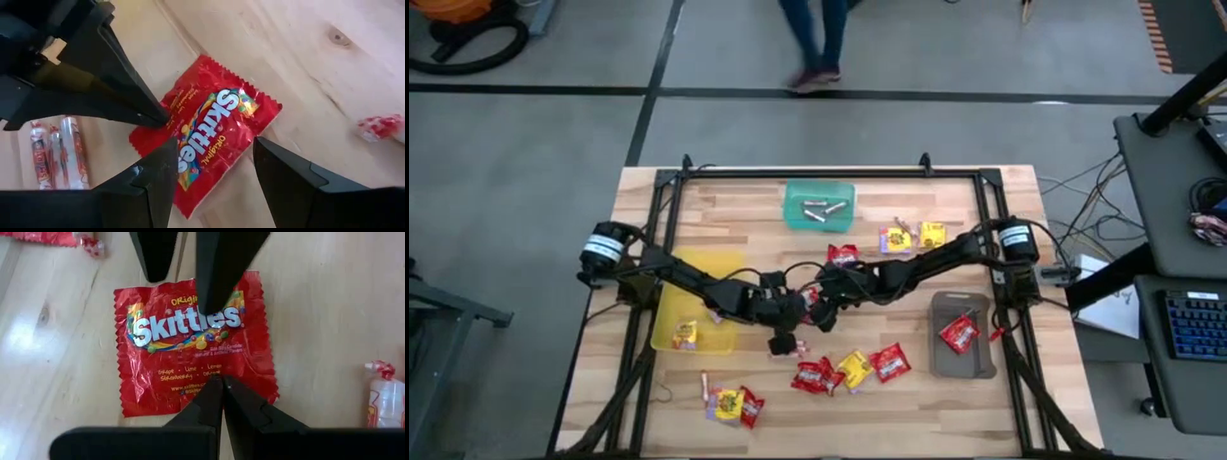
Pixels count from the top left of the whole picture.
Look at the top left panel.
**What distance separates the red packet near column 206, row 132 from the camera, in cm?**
Depth: 13.1 cm.

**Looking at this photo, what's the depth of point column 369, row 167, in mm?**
It's about 100 mm away.

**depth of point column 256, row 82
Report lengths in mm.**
132 mm, roughly.

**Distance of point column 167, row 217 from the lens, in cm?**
About 8.1 cm.

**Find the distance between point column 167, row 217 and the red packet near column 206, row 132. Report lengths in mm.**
Best guess: 60 mm.

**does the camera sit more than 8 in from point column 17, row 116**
no

